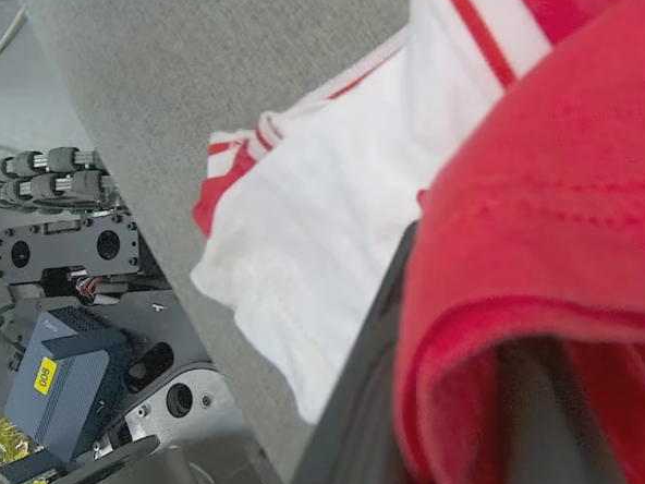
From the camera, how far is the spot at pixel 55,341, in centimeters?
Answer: Roughly 47.4 cm.
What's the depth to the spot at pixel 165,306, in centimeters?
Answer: 47.6 cm.
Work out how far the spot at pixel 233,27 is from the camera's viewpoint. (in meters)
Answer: The camera is 0.177 m from the spot at pixel 233,27.
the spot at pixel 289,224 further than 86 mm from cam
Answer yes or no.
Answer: Yes.
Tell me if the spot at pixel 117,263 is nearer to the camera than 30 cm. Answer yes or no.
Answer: No.
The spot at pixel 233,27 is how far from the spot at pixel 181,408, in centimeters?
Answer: About 36.3 cm.
